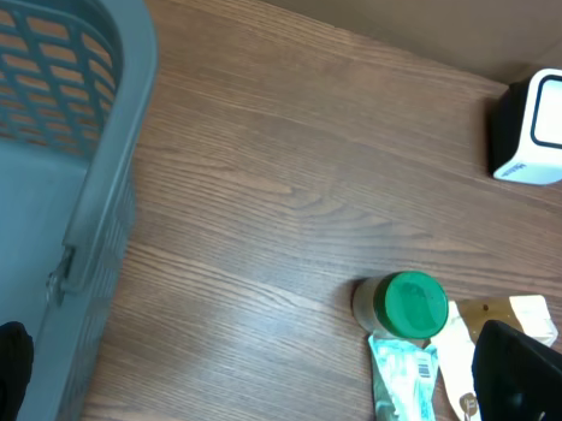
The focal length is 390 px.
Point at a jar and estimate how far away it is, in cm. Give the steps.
Pixel: (400, 300)
Edges: (352, 304), (448, 304)
Span in the image = 448 − 352 = 96 px
True span ≈ 9.9 cm
Distance = focal length × true span ÷ span in the image = 390 × 9.9 ÷ 96 = 40.2 cm
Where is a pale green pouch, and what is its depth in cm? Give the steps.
Pixel: (404, 363)
Edges: (373, 378), (435, 378)
Span in the image = 435 − 373 = 62 px
True span ≈ 6.4 cm
Distance = focal length × true span ÷ span in the image = 390 × 6.4 ÷ 62 = 40.3 cm
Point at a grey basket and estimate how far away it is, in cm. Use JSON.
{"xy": [4, 73], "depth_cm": 29.5}
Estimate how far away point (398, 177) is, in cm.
50.3
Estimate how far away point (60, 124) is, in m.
0.366
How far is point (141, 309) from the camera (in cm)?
42.9
